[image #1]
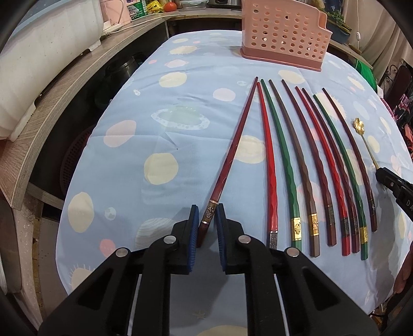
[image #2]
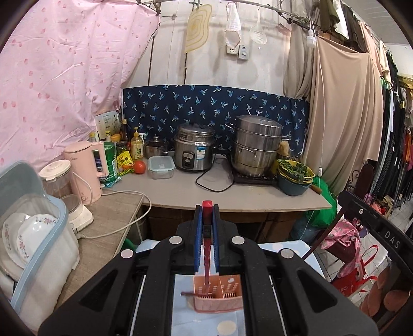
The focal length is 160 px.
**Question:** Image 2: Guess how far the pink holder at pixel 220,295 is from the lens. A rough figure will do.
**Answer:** 306 millimetres

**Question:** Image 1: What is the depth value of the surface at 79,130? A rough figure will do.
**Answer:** 444 millimetres

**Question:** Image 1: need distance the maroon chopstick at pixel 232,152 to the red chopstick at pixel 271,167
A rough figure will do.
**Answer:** 39 millimetres

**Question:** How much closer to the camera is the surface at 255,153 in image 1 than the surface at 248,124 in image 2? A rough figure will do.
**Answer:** 638 millimetres

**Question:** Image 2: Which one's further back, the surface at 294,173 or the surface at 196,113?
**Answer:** the surface at 196,113

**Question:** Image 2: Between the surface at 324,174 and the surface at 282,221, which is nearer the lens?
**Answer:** the surface at 282,221

